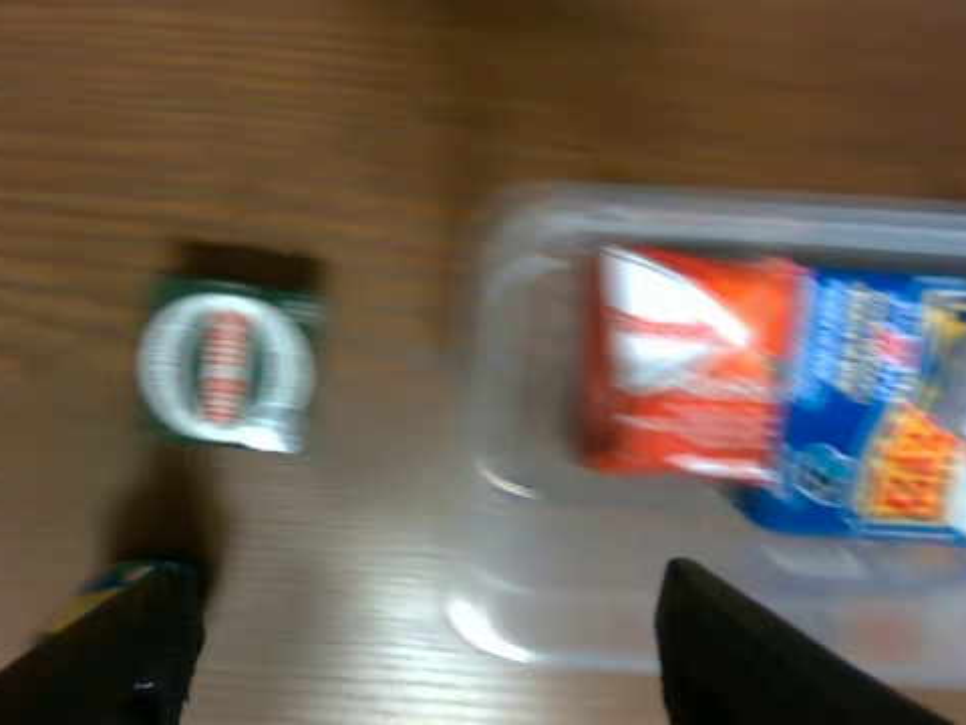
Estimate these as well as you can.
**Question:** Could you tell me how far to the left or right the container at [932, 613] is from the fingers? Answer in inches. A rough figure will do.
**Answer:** Maybe 9 in to the right.

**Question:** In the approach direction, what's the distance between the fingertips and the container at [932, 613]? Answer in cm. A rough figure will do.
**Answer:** Looks like 14 cm.

